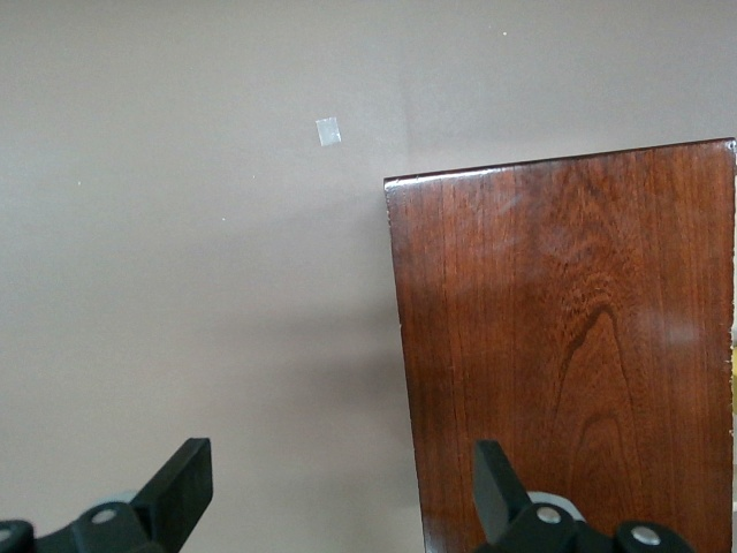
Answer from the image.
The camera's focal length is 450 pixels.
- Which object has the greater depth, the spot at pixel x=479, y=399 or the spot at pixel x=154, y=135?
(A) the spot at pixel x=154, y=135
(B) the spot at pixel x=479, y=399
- A
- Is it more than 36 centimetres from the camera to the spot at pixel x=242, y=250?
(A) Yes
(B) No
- A
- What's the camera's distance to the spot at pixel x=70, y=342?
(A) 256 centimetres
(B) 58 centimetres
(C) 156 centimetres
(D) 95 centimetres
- B
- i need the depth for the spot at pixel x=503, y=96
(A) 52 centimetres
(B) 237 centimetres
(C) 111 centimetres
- A
